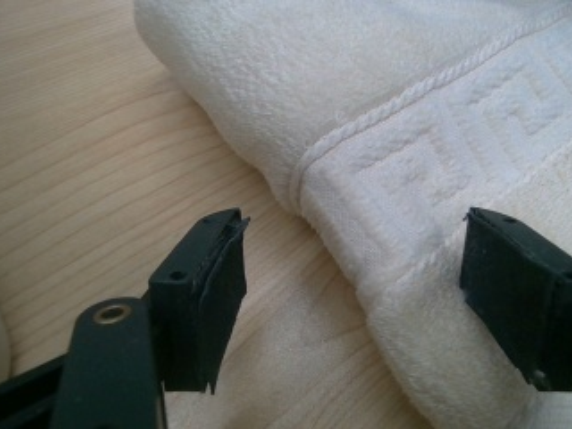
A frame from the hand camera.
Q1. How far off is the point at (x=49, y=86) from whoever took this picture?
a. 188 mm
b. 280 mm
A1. a

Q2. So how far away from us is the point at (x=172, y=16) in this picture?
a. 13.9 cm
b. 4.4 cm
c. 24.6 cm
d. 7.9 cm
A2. a

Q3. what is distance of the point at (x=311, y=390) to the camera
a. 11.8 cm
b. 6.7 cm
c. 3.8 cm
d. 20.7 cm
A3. a

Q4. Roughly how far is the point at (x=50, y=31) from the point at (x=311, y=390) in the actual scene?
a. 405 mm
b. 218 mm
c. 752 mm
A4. b

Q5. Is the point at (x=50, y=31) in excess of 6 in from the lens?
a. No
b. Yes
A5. b

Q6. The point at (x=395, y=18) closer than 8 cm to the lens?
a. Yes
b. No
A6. b

